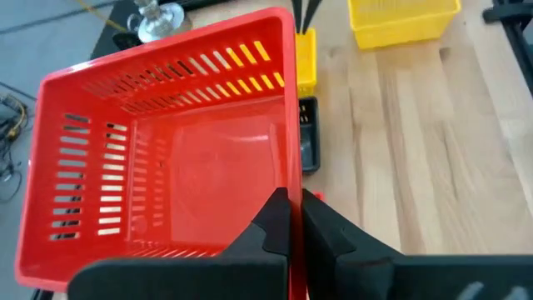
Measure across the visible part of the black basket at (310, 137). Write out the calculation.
Physical size ≈ 11.0 cm
Edges: (308, 97), (311, 173)
Size in pixels = √((311 − 308)² + (173 − 97)²) = 76 px
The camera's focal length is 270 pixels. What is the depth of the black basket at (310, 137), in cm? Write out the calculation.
Depth = focal length × physical size ÷ size in pixels = 270 × 11.0 ÷ 76 = 39.1 cm
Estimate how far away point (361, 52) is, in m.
0.471
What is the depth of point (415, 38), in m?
0.432
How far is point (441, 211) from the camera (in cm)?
32.9
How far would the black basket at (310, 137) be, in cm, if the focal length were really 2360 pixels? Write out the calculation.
Depth = focal length × physical size ÷ size in pixels = 2360 × 11.0 ÷ 76 = 341.6 cm
